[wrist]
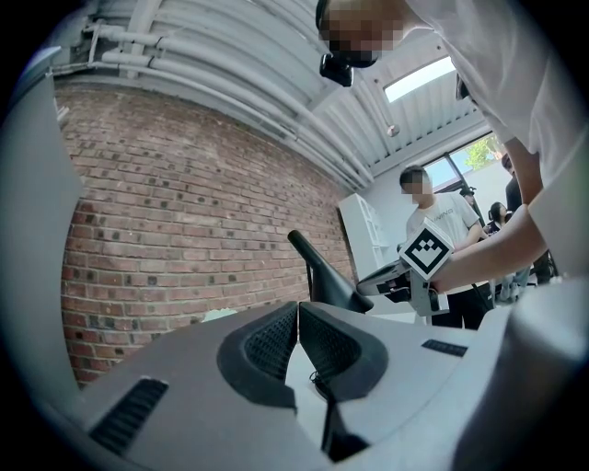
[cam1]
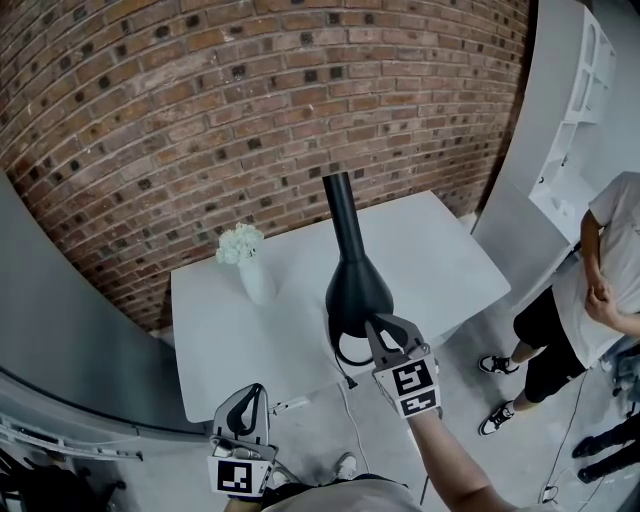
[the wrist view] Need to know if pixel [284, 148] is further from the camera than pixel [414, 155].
no
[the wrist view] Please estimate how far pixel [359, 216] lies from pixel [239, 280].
4.5 feet
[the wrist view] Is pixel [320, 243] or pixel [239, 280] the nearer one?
pixel [239, 280]
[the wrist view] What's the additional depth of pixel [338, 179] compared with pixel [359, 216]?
2.4 feet
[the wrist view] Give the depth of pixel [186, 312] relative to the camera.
1.5 feet
